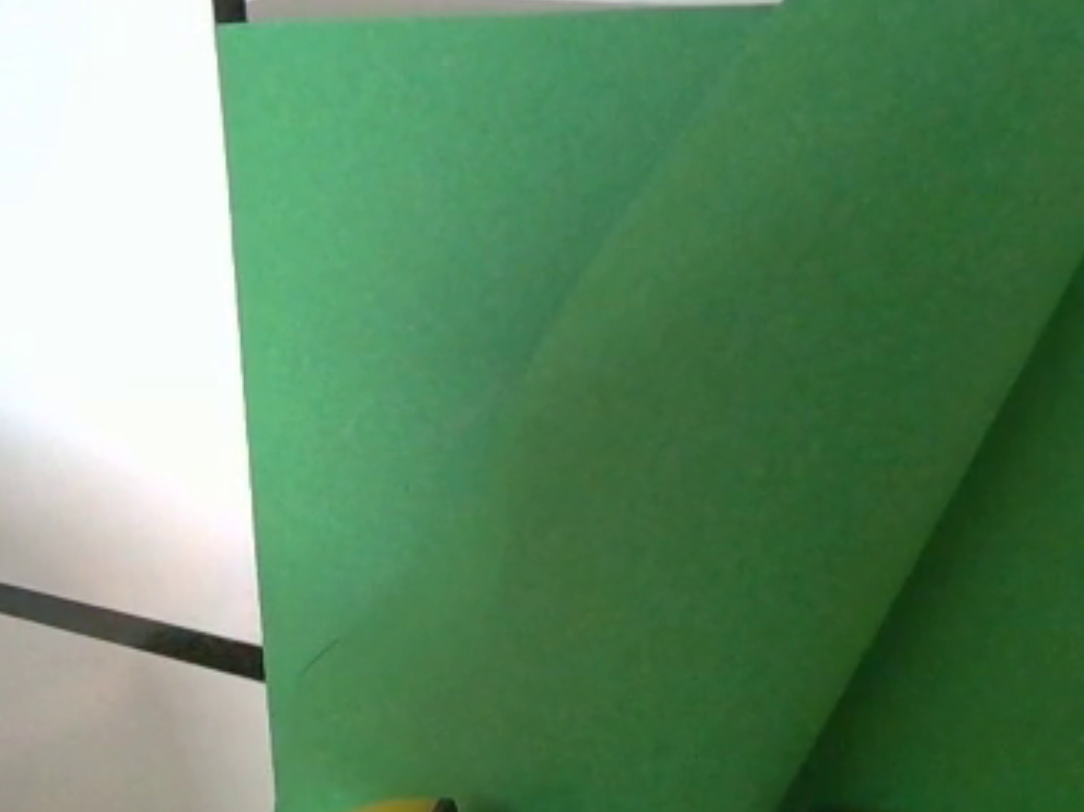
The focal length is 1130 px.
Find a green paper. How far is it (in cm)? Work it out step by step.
Position in the image: (624, 636)
Opposite edges: (587, 270), (950, 488)
Size in the image = √((950 − 587)² + (488 − 270)²) = 423 px
Actual size ≈ 2.8 cm
Distance = focal length × actual size ÷ size in the image = 1130 × 2.8 ÷ 423 = 7.5 cm
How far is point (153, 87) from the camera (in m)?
0.098
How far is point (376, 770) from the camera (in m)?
0.097
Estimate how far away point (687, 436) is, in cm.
7.4
